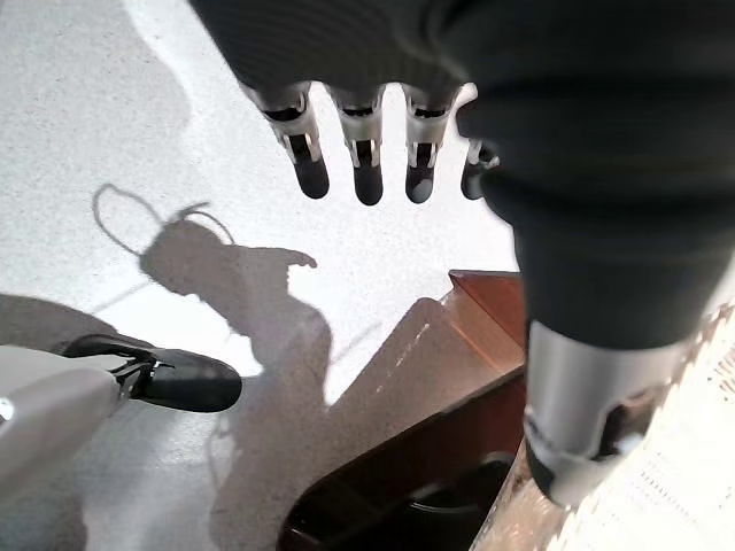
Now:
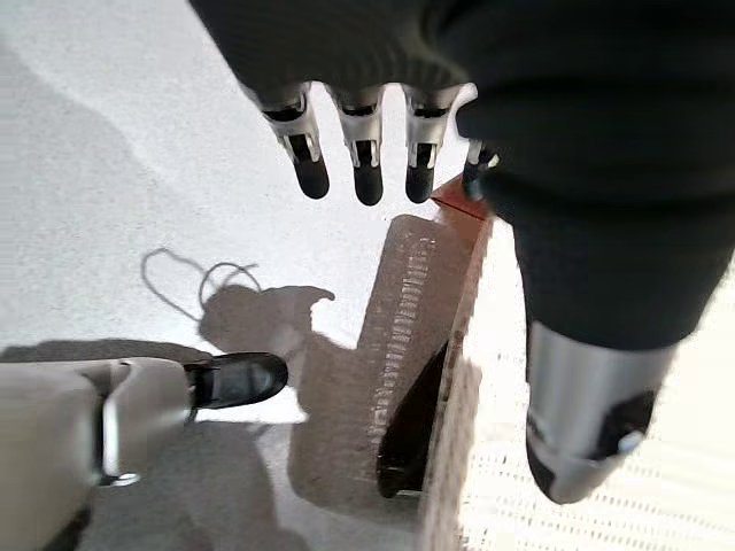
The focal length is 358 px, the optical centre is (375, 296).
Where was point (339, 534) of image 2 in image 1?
out of view
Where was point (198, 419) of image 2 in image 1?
[132, 404]
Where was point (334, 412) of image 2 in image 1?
[268, 450]
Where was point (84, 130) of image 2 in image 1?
[155, 85]
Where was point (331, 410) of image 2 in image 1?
[265, 446]
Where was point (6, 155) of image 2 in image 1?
[69, 77]
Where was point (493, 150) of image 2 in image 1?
on the gripper
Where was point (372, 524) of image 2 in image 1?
out of view
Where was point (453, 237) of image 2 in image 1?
[453, 323]
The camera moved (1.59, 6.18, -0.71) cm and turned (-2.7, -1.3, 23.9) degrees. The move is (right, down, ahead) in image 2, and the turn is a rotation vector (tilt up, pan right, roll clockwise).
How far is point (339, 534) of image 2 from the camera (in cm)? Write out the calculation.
Match in image 1: out of view, so can't triangulate
Estimated depth ~ 48.3 cm
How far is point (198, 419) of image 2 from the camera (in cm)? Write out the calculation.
Match in image 1: (132, 404)
Lens distortion: small
Without the rotation = (132, 404) rotated by (2.7, 1.3, -23.9) degrees = (207, 469)
Shift in y = 469 - 419 = 50 px
Pixels from centre = 469 - 296 = 173 px
Depth = (focal length * move down - pixels from centre * move ahead) / shift = (358 * 6.18 - 173 * (-0.71)) / 50 = (2212.44 - (-122.83)) / 50 = 2335.27 / 50 = 46.7 cm
